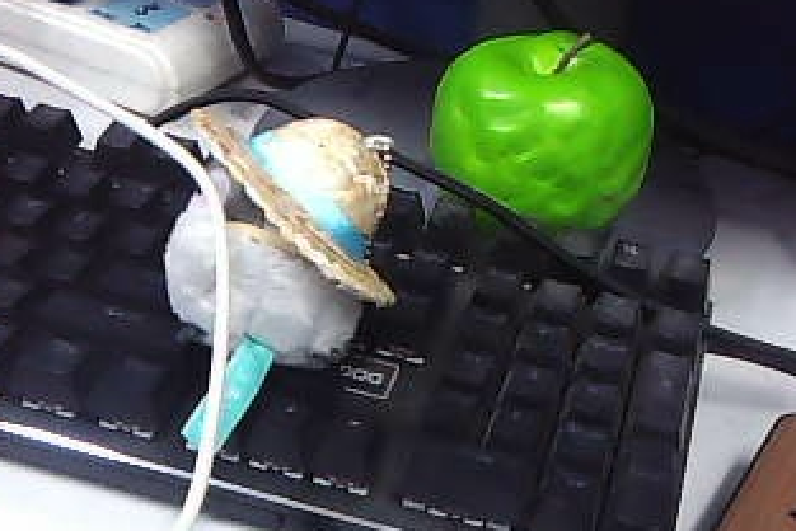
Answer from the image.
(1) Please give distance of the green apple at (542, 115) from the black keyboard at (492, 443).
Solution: 131 mm
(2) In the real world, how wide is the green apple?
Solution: 79 mm
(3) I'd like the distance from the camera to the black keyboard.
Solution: 319 mm
